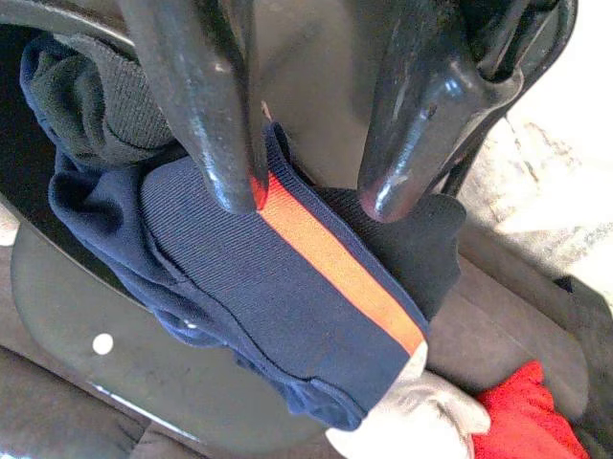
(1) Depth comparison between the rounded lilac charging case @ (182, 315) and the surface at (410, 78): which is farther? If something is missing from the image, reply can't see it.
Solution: can't see it
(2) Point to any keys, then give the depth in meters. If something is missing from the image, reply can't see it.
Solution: can't see it
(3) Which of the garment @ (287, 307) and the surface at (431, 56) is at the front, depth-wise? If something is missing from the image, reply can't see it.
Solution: surface at (431, 56)
